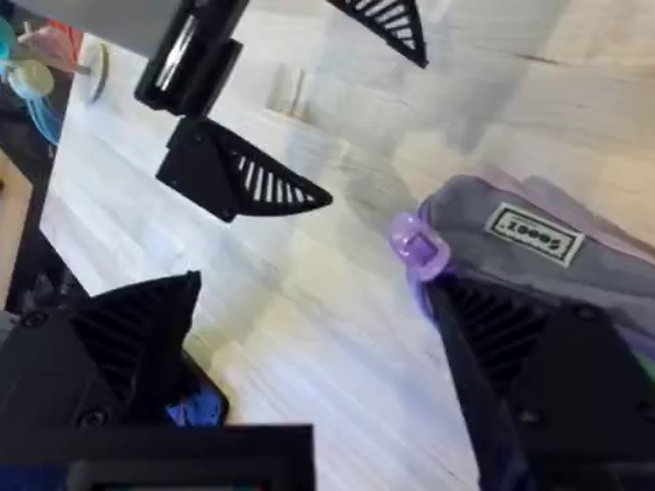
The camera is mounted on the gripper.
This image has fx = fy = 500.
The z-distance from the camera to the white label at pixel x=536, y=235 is 10.6in.
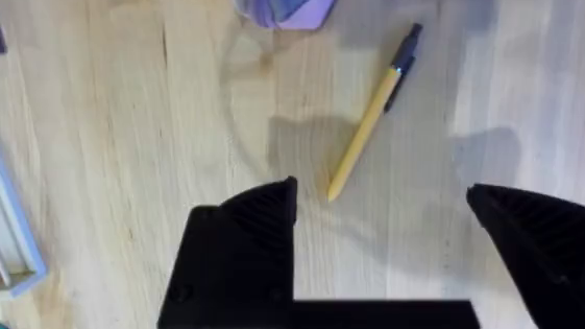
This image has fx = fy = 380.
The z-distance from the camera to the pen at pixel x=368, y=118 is 11.3in.
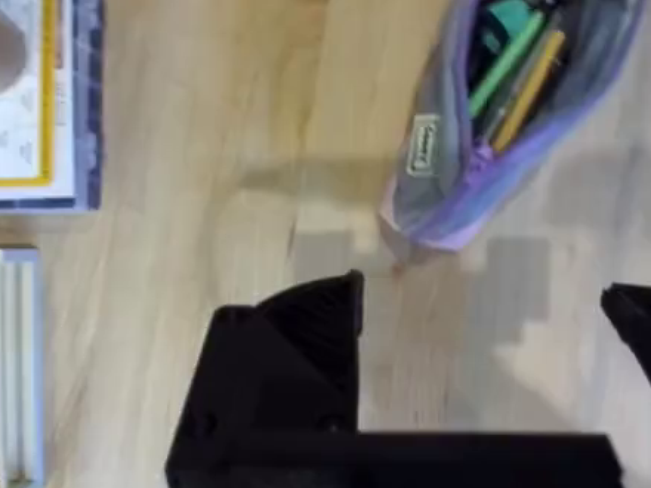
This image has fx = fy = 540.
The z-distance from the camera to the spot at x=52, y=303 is 17.0in.
